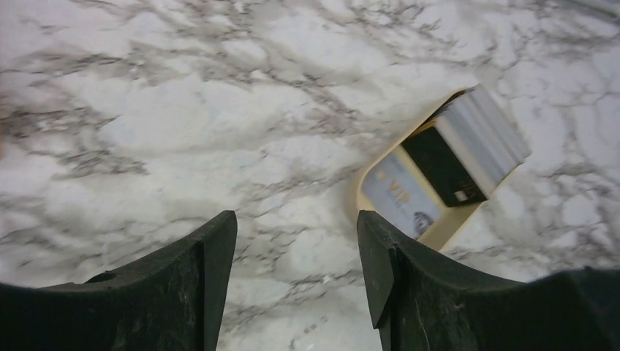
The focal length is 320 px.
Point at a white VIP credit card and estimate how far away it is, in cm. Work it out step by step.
Location: (399, 197)
Opposite edges: (374, 167), (425, 231)
Span in the image = √((425 - 374)² + (231 - 167)²) = 82 px
Physical span ≈ 8.4 cm
Distance from the camera = focal length · physical span / span in the image = 320 · 8.4 / 82 = 32.8 cm
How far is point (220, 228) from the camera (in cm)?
11.9
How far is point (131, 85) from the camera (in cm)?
28.3
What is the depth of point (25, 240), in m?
0.25
